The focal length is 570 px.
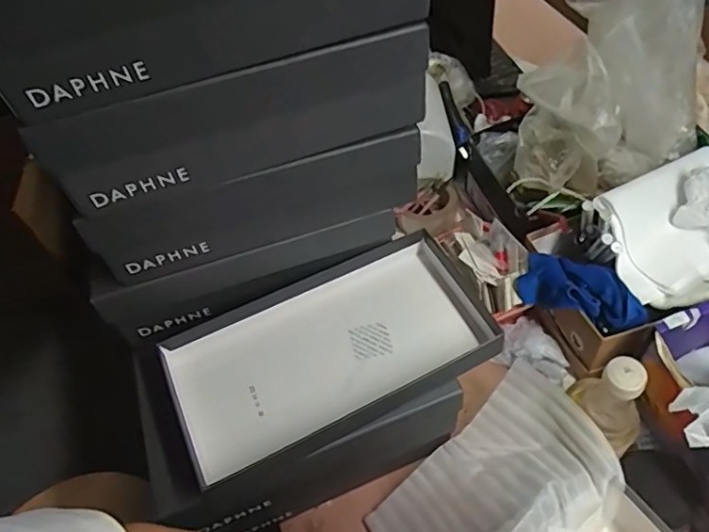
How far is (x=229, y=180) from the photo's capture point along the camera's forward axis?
48.7 cm

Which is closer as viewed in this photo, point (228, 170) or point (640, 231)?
point (228, 170)

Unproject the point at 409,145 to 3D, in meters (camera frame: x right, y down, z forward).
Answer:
(0.051, -0.111, 0.522)

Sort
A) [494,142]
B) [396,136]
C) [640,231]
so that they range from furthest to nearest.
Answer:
[494,142]
[640,231]
[396,136]

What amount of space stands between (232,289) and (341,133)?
20.5cm

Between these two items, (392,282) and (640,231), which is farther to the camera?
(640,231)

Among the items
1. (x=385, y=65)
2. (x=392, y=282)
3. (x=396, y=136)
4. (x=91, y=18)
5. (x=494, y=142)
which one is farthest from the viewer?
(x=494, y=142)

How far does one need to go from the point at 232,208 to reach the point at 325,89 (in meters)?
0.136

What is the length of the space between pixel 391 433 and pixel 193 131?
33.6 cm

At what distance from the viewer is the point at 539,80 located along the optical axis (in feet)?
2.521

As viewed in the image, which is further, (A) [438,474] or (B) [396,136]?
(A) [438,474]

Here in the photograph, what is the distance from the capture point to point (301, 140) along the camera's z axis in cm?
48.3

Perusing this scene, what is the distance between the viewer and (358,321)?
606mm

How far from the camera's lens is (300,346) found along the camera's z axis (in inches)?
23.42

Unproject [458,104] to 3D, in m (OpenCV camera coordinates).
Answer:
(0.196, -0.304, 1.059)

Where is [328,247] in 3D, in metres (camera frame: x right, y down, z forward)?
(-0.027, -0.019, 0.595)

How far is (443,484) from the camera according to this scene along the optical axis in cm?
64.1

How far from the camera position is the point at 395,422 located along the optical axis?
0.552m

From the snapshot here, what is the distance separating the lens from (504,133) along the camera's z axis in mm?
891

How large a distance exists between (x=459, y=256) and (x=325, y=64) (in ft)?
1.243

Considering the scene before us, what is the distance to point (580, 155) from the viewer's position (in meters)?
0.732

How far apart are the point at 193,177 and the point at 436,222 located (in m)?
0.513

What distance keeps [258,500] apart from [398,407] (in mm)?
166
